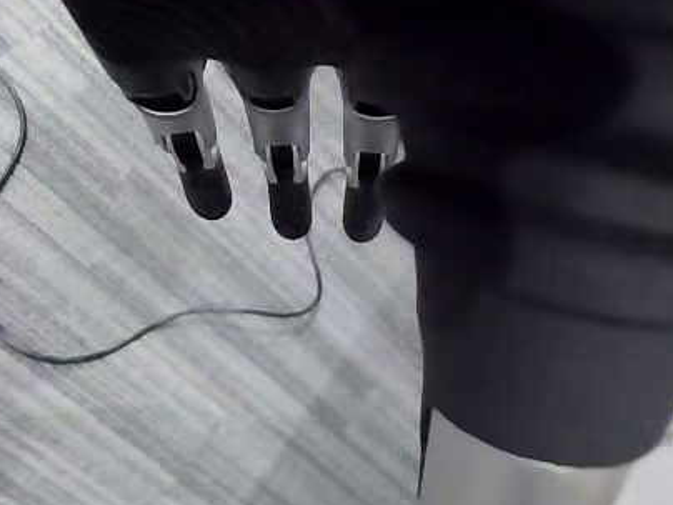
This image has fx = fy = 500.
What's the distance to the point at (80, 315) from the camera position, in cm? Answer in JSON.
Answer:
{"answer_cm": 60.5}
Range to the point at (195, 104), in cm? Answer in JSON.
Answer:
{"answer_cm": 12.4}
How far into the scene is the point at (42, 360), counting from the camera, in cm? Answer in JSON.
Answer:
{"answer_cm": 57.3}
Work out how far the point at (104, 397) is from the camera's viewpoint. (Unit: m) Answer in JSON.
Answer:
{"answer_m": 0.587}
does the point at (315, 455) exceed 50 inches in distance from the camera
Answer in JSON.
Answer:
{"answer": false}
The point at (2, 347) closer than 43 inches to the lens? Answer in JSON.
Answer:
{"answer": true}
